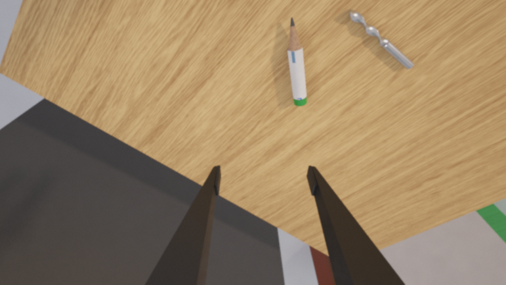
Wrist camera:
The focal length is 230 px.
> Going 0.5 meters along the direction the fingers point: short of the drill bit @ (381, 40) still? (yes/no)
no
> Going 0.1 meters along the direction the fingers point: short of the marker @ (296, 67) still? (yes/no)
yes
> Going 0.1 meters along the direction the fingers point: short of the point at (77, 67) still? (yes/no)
yes
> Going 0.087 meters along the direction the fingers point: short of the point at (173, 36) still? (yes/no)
yes
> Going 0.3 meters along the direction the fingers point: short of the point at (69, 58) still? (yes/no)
no
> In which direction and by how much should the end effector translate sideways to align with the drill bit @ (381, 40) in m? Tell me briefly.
Maybe 0.155 meters right.
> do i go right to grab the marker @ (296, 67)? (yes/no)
yes
